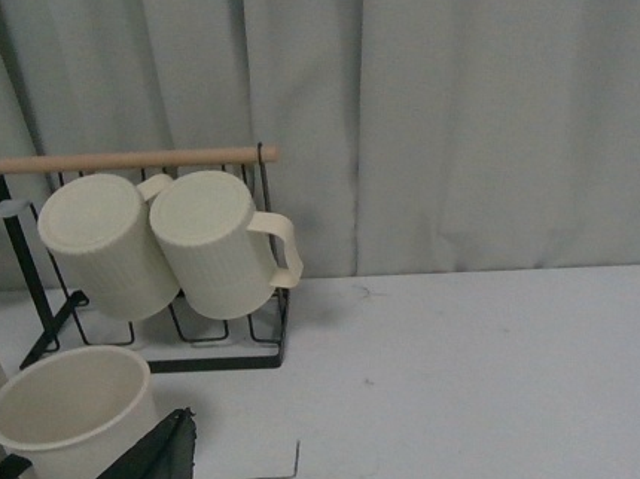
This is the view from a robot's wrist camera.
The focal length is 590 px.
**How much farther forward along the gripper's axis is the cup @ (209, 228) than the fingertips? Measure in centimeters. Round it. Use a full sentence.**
The remaining forward travel before the fingers are even with the cup @ (209, 228) is 31 cm.

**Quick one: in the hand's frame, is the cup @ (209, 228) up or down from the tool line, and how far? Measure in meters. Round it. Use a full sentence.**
The up/down offset of the cup @ (209, 228) from the tool axis, in the gripper's frame, is 0.11 m down.

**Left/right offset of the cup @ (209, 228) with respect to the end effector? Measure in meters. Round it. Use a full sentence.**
Measured sideways from the fingers, the position of the cup @ (209, 228) is 0.12 m to the left.

